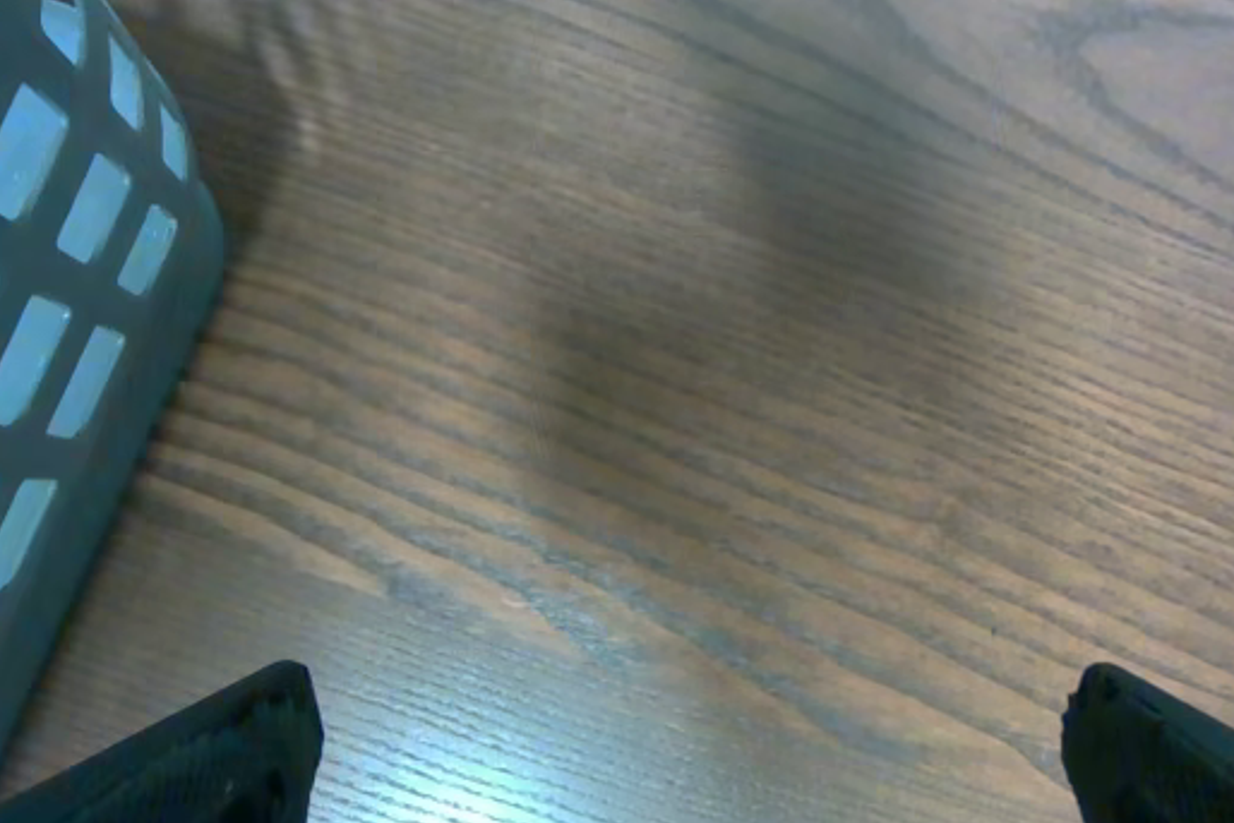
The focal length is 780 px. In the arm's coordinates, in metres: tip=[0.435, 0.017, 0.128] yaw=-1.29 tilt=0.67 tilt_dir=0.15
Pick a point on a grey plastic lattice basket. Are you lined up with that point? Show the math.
Grey plastic lattice basket: pixel (68, 221)
Spot straight below the gripper: (635, 638)
Offset right in the picture ≈ -0.119 m
Offset up in the picture ≈ 0.084 m
Picture right, in the arm's axes = (cos(yaw), sin(yaw)) = (cos(-1.29), sin(-1.29)) = (0.277, -0.961)
Picture up, in the arm's axes = (-sin(yaw), cos(yaw)) = (0.961, 0.277)
Move = offset right · picture right + offset up · picture up = -0.119 · (0.277, -0.961) + 0.084 · (0.961, 0.277) = (0.048, 0.138) m
Goal = tip + move = (0.435, 0.017) + (0.048, 0.138) = (0.483, 0.155) m
Length of the move = √(0.048² + 0.138²) = 0.146 m
Lined up (within 0.02 m)? 0.146 ≥ 0.02, so no
